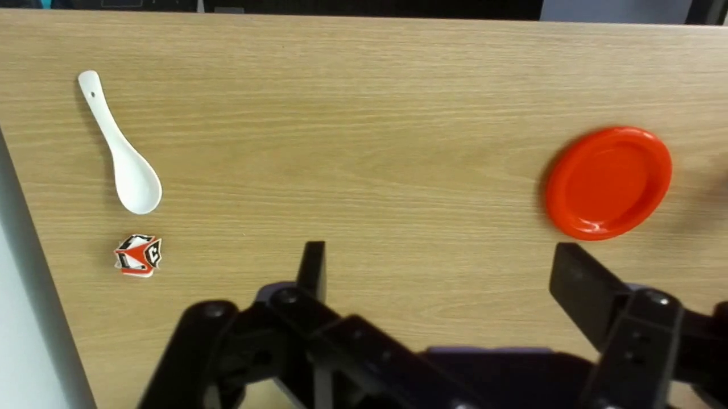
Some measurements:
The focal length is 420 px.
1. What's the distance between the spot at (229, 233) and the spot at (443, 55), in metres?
My estimate is 0.297 metres.
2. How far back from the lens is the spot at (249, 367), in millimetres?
It's 113 millimetres away.
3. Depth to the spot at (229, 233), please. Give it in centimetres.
That's 47.2 centimetres.
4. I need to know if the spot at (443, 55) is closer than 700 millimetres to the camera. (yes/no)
yes
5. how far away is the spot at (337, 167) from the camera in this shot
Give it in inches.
It's 17.6 inches away.
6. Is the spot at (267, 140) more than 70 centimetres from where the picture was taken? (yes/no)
no
